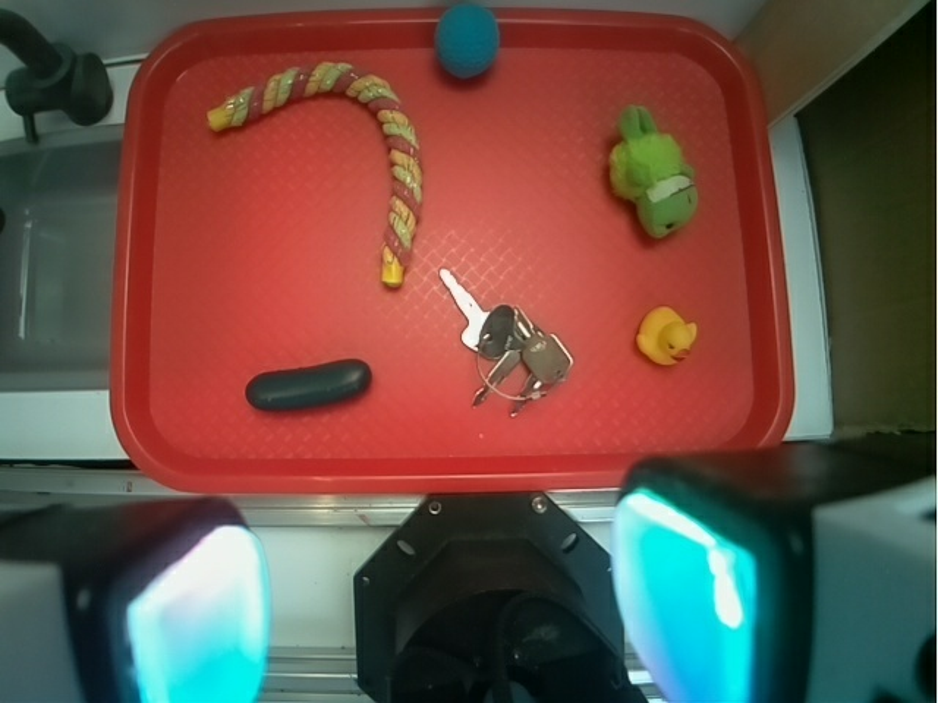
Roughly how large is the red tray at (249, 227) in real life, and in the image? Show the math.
Real span: about 39.8 cm
Edge pixels: (117, 251), (780, 251)
Span in pixels = 780 - 117 = 663 px
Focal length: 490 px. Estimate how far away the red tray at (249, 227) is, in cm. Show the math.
Distance from the camera = focal length * real span / span in pixels = 490 * 39.8 / 663 = 29.4 cm
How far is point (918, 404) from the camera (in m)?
0.235
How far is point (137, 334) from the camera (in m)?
0.274
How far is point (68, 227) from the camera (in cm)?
28.6
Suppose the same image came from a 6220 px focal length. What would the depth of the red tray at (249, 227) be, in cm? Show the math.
Distance from the camera = focal length * real span / span in pixels = 6220 * 39.8 / 663 = 373.4 cm
